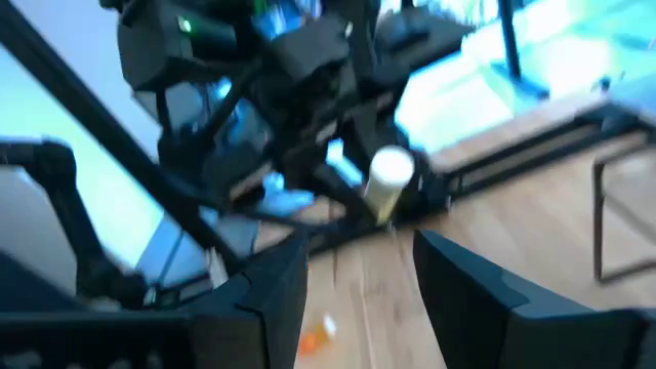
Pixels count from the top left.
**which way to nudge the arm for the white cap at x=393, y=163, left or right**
Right.

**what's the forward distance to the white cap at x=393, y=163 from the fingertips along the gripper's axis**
Roughly 12.9 cm.

